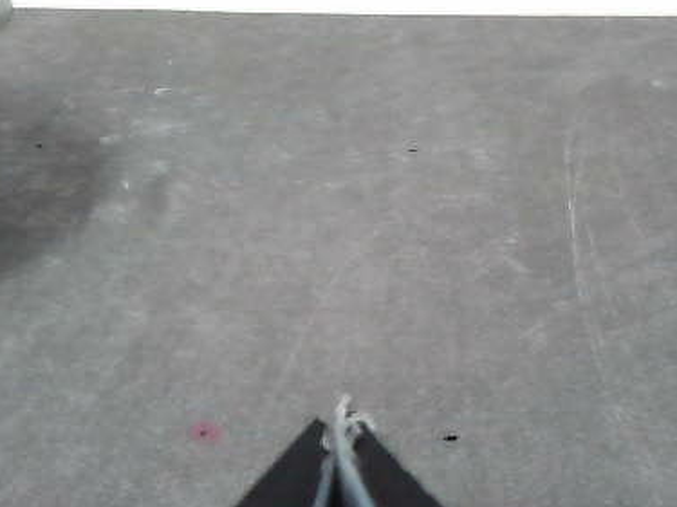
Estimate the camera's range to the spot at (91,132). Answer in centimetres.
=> Around 50.9 centimetres.
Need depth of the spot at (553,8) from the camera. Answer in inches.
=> 28.6 inches from the camera.
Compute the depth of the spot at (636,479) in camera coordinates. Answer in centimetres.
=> It's 27.5 centimetres away.
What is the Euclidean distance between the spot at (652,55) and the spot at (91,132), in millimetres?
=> It comes to 431 millimetres.
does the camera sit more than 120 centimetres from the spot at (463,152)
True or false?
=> false
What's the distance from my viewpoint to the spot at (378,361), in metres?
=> 0.326 metres from the camera.
